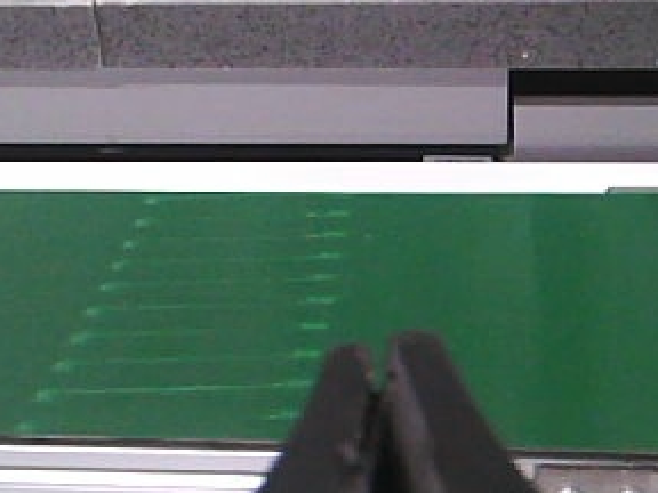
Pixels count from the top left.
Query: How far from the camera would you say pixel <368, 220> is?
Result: The distance between the lens and pixel <368, 220> is 16.5 in.
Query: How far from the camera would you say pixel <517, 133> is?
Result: The distance between the lens and pixel <517, 133> is 24.3 in.
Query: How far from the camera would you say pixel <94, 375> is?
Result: The distance between the lens and pixel <94, 375> is 13.6 in.
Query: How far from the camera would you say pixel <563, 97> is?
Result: The distance between the lens and pixel <563, 97> is 23.8 in.
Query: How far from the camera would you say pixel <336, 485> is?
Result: The distance between the lens and pixel <336, 485> is 3.4 in.
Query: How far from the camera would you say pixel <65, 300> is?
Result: The distance between the lens and pixel <65, 300> is 15.1 in.
